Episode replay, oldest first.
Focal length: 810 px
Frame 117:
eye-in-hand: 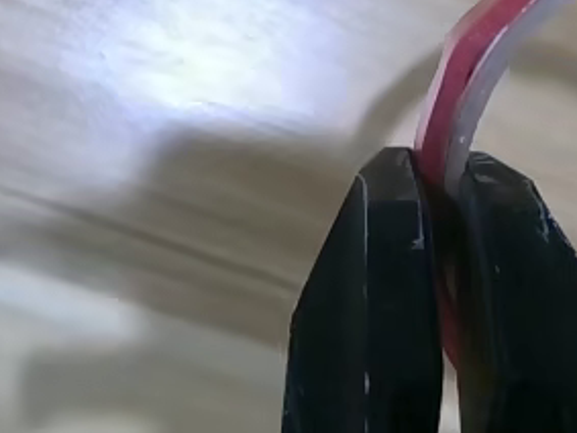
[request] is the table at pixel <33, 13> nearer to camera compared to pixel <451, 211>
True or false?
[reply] False
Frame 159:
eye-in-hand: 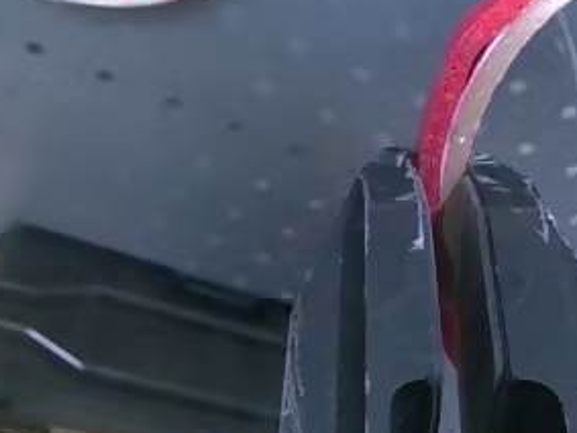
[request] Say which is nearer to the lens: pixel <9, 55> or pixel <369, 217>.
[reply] Pixel <369, 217>
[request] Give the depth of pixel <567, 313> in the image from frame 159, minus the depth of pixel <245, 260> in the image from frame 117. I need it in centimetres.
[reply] -12.0 centimetres
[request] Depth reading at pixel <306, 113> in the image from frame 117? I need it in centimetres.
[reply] 20.6 centimetres
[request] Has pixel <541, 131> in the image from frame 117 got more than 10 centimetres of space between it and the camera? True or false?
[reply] True
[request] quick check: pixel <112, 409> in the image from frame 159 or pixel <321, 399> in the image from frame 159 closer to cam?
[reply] Pixel <321, 399> in the image from frame 159
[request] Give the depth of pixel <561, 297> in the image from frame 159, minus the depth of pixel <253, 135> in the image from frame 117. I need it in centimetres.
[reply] -11.5 centimetres
